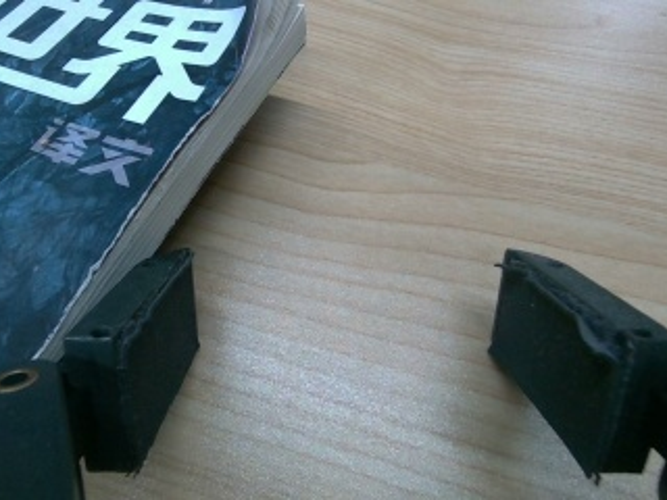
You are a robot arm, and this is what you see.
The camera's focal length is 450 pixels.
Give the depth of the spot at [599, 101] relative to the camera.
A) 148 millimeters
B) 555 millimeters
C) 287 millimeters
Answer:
A)
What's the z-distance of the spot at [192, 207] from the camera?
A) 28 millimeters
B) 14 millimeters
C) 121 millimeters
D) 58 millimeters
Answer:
C)
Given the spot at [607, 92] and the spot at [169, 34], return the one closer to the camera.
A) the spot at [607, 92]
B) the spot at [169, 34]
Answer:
B)
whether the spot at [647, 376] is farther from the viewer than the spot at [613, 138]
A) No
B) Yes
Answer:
A)
